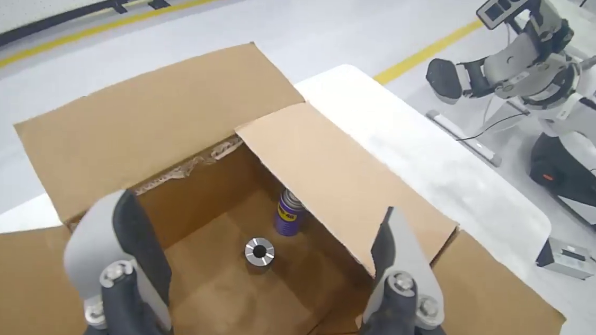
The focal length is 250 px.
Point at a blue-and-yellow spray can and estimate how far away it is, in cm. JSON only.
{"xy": [290, 214], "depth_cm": 33.3}
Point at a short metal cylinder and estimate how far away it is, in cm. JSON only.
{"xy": [259, 252], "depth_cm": 34.3}
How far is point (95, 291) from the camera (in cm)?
7.8
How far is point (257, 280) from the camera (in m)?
0.364
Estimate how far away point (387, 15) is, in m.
2.198
